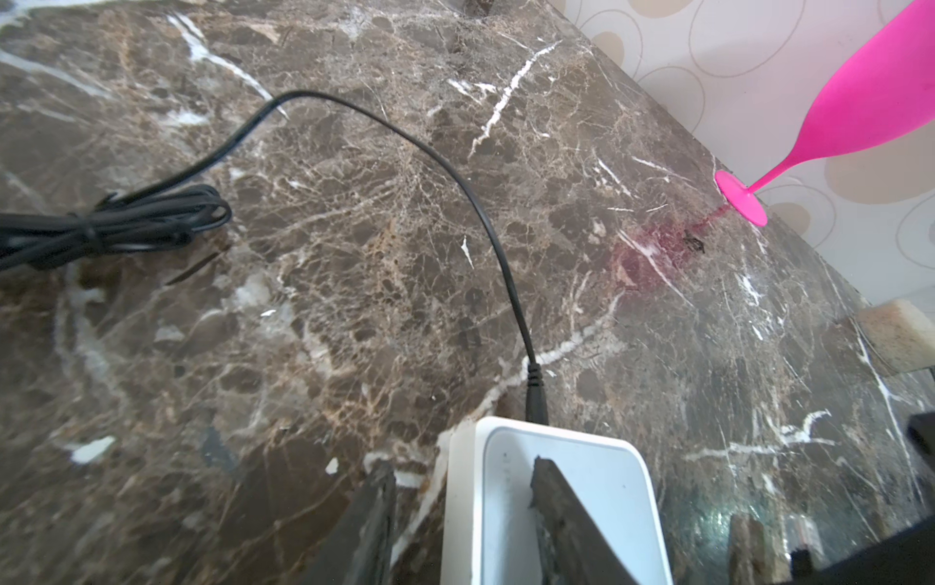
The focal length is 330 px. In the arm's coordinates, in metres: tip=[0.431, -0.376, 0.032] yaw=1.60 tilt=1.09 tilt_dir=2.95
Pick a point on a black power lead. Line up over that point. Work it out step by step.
Black power lead: at (147, 220)
Going straight down, the gripper lands at: (460, 481)
Gap right in the image ≈ -0.101 m
Gap up in the image ≈ 0.064 m
Image right, in the arm's axes = (cos(yaw), sin(yaw)) = (cos(1.60), sin(1.60)) = (-0.029, 1.000)
Image up, in the arm's axes = (-sin(yaw), cos(yaw)) = (-1.000, -0.029)
Move = gap right × image right + gap up × image up = -0.101 × (-0.029, 1.000) + 0.064 × (-1.000, -0.029) = (-0.061, -0.103) m
Goal = tip + move = (0.431, -0.376) + (-0.061, -0.103) = (0.370, -0.479) m
Distance to move = √((-0.061)² + (-0.103)²) = 0.120 m
Lined up already (within 0.02 m)? 0.120 ≥ 0.02, so no
